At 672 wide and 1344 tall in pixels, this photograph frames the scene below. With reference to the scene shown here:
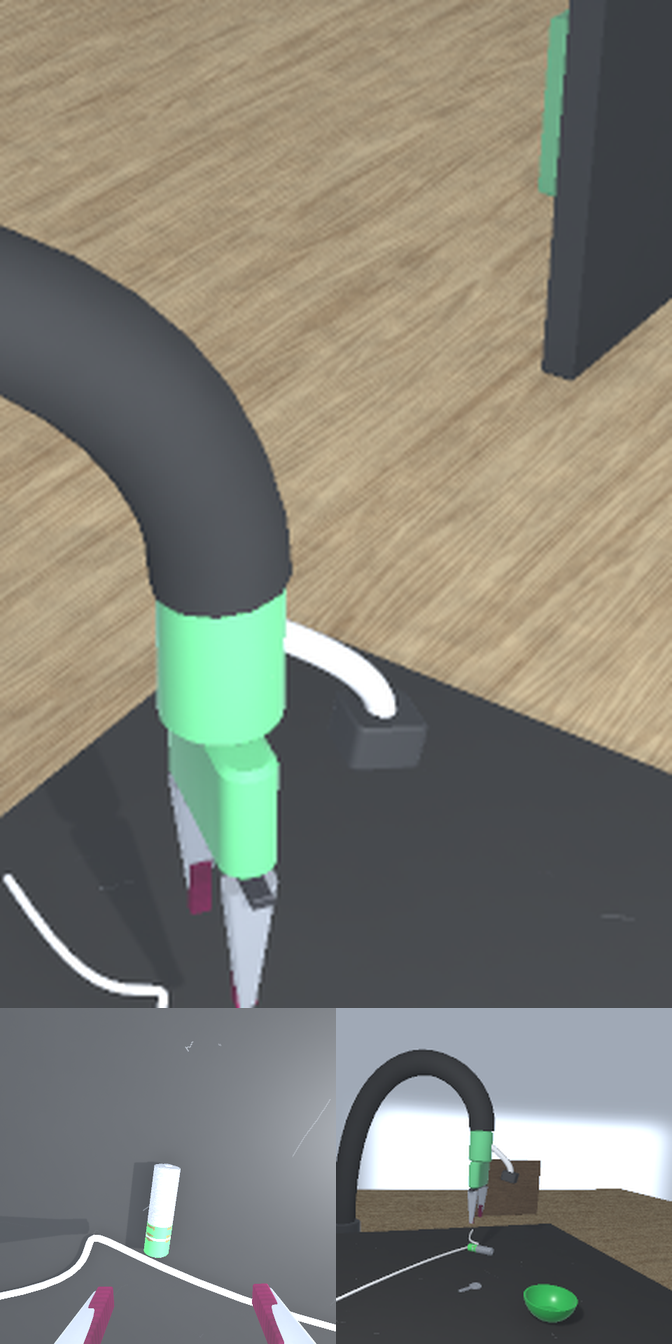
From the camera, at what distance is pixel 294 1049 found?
171mm

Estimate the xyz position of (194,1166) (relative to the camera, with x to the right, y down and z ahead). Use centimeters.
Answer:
(1.9, -0.7, 19.1)

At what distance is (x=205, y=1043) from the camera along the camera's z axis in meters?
0.17

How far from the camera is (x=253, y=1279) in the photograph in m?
0.21

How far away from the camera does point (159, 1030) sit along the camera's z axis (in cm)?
17.4

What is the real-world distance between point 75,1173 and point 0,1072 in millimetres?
82

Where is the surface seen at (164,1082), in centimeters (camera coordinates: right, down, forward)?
(-0.2, -6.4, 18.0)

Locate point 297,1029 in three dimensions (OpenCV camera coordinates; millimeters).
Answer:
(86, -97, 169)

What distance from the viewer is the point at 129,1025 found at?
174 mm

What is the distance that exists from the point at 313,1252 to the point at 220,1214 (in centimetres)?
8.1

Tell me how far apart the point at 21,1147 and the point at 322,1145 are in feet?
0.71

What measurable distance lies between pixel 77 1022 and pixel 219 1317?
0.801ft

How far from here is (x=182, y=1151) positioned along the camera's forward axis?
189 mm

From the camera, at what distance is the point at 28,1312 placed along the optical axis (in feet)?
0.73

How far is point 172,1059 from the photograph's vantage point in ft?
0.58

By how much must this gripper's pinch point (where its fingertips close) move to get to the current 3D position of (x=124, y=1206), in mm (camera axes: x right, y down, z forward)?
(-39, -29, 86)

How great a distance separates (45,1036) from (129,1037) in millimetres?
55

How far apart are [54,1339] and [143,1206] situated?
14.0 cm

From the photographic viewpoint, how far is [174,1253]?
206mm
